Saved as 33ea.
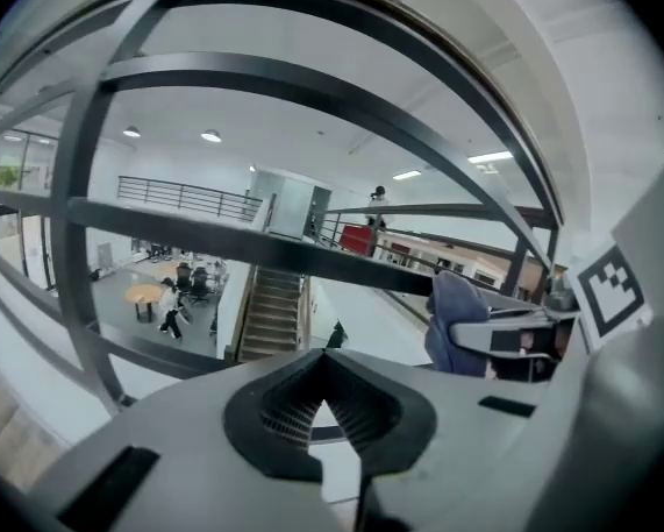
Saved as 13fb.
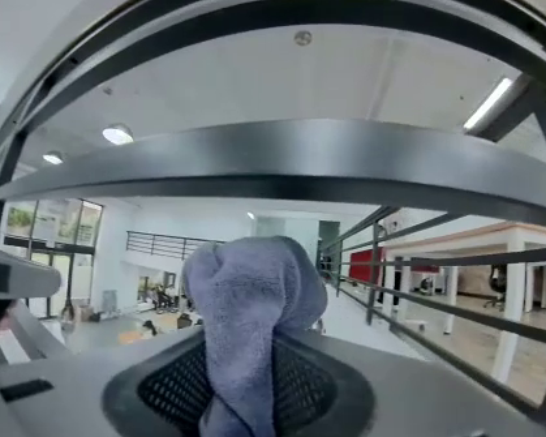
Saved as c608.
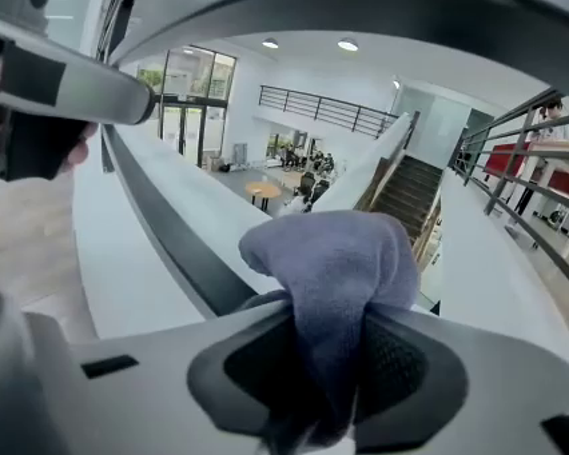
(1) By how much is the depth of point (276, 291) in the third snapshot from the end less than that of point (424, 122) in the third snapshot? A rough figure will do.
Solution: 0.9 m
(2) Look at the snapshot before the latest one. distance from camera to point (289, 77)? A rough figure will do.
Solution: about 3.2 m
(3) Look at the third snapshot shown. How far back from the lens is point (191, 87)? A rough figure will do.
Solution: about 6.1 m
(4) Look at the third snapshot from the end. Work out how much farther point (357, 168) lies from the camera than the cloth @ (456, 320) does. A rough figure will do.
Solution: about 5.8 m
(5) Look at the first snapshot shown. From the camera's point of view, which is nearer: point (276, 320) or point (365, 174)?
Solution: point (276, 320)
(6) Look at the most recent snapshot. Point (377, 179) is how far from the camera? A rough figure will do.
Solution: about 3.9 m
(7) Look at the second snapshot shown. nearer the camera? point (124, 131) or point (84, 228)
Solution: point (124, 131)
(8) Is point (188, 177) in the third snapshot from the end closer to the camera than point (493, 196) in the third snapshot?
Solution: no
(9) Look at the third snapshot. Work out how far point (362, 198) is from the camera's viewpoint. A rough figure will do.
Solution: about 3.7 m
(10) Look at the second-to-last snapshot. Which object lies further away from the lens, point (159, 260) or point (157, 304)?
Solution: point (157, 304)
